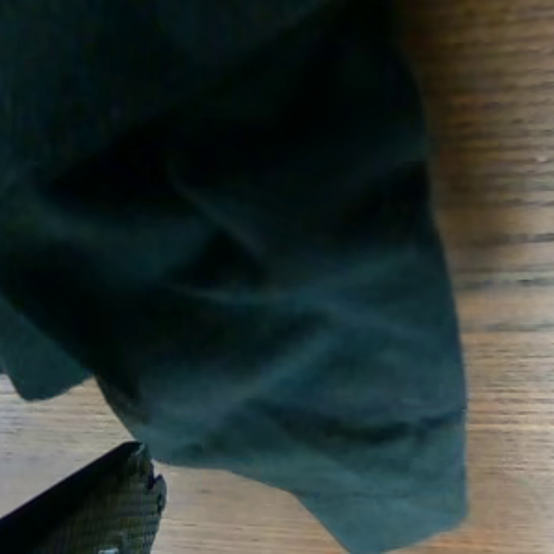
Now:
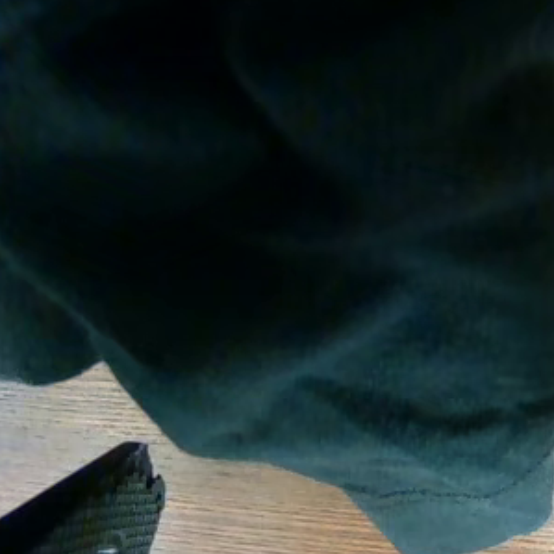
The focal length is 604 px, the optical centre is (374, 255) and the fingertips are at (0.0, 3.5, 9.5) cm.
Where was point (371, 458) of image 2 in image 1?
[307, 465]
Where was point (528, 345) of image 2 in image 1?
[423, 372]
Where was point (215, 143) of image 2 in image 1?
[165, 231]
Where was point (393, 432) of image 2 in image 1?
[321, 442]
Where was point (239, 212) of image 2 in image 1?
[191, 277]
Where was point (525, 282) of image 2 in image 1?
[411, 324]
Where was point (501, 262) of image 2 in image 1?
[389, 309]
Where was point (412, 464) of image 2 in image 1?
[339, 469]
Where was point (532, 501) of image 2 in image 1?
[443, 501]
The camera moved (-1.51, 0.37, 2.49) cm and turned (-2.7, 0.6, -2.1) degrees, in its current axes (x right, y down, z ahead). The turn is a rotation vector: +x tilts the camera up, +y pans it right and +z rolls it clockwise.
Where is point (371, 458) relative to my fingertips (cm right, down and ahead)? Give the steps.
In image 1: (307, 465)
Lens distortion: small
With the camera's turn undone = (307, 465) rotated by (2.7, -0.6, 2.1) degrees = (295, 431)
Disparity in x = 295 − 371 = -76 px
Pixels from centre = 295 − 374 = -79 px
Depth = (focal length × move right − pixels from centre × move ahead) / disparity = (604 × (-1.51) − (-79) × 2.49) / (-76) = (-912.04 − (-196.71)) / (-76) = -715.33 / (-76) = 9.4 cm
Right of the camera = (x − centre x) × depth / focal length = (371 − 374) × 9.4 / 604 = 0.0 cm
Down from the camera = (y − centre y) × depth / focal length = (458 − 255) × 9.4 / 604 = 3.2 cm
From the fingertips = (right, down, depth) − fingertips = (0.0, 3.2, 9.4) − (0.0, 3.5, 9.5) = (0.0, -0.3, -0.1) cm
If I closed now, would that point be between the fingertips? yes
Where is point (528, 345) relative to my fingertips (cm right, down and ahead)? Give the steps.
In image 1: (423, 372)
Lens distortion: small
With the camera's turn undone = (423, 372) rotated by (2.7, -0.6, 2.1) degrees = (413, 344)
Disparity in x = 413 − 528 = -115 px
Pixels from centre = 413 − 374 = 39 px
Depth = (focal length × move right − pixels from centre × move ahead) / disparity = (604 × (-1.51) − 39 × 2.49) / (-115) = (-912.04 − 97.11) / (-115) = -1009.15 / (-115) = 8.8 cm
Right of the camera = (x − centre x) × depth / focal length = (528 − 374) × 8.8 / 604 = 2.2 cm
Down from the camera = (y − centre y) × depth / focal length = (345 − 255) × 8.8 / 604 = 1.3 cm
From the fingertips = (right, down, depth) − fingertips = (2.2, 1.3, 8.8) − (0.0, 3.5, 9.5) = (2.2, -2.2, -0.7) cm
If I closed now, would that point be between the fingertips? no
